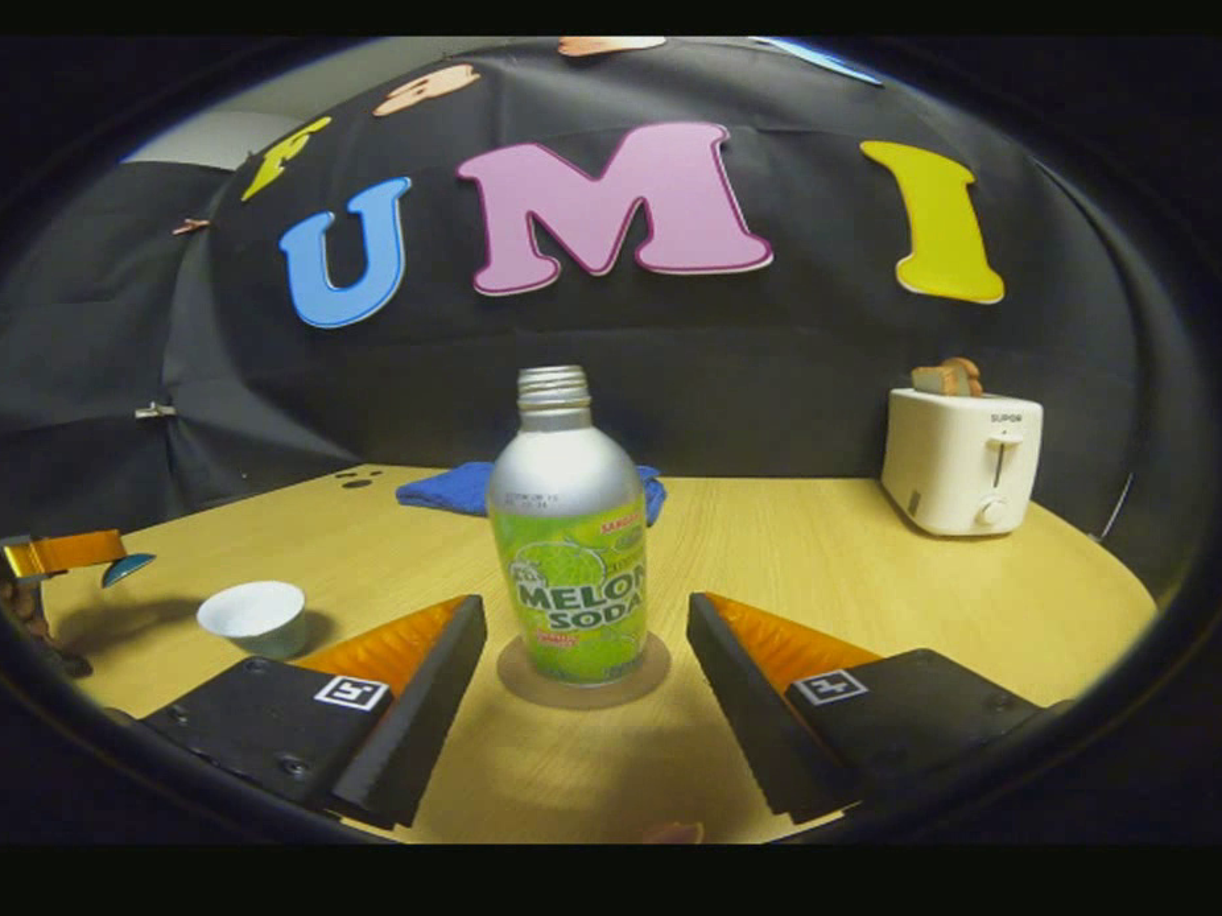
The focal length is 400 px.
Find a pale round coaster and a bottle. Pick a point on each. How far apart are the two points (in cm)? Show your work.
Pale round coaster: at (541, 689), depth ≈ 17.7 cm
Bottle: at (564, 489), depth ≈ 13.9 cm
Gap across the image ≈ 12.2 cm
Depth gap = 17.7 − 13.9 = 3.8 cm
Straight-line distance = √(gap across the image² + depth gap²) = √(12.2² + 3.8²) = 12.8 cm
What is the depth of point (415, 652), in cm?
9.8
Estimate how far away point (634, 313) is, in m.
0.434
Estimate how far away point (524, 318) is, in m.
0.473
